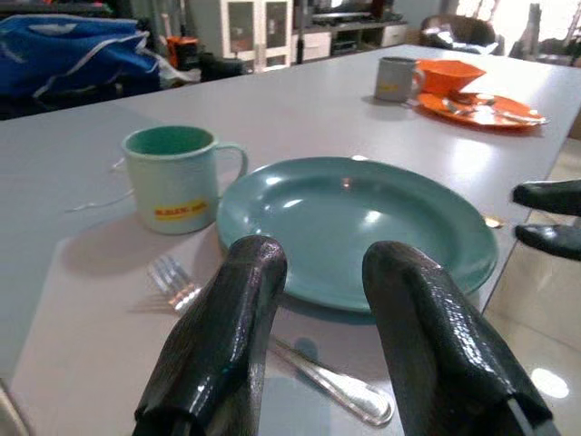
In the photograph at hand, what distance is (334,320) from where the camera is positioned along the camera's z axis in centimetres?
26.1

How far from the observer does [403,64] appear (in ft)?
2.300

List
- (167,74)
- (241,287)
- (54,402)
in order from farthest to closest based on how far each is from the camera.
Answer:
1. (167,74)
2. (54,402)
3. (241,287)

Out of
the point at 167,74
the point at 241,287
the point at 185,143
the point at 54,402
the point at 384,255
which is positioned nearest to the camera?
the point at 241,287

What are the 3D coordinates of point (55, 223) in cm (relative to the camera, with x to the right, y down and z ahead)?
(-22.3, 0.5, 34.1)

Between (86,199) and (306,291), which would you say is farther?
(86,199)

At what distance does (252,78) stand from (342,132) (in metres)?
0.342

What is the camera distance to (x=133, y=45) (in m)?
0.760

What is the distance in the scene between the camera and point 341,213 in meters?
0.361

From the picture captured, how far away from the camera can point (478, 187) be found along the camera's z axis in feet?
1.421

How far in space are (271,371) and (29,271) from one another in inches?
8.39

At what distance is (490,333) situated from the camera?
6.2 cm

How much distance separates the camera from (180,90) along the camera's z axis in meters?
0.725

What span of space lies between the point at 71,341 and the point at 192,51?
795 mm

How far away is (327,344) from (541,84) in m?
0.955

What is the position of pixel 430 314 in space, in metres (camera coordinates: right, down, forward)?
(0.024, 0.017, 0.065)

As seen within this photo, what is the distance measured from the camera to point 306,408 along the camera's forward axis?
0.208 m

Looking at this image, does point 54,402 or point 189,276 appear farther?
point 189,276

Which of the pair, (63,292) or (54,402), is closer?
(54,402)

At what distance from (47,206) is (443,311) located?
1.325ft

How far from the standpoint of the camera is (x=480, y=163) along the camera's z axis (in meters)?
0.492

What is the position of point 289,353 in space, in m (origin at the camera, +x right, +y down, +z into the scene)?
(-0.003, 0.087, 0.237)
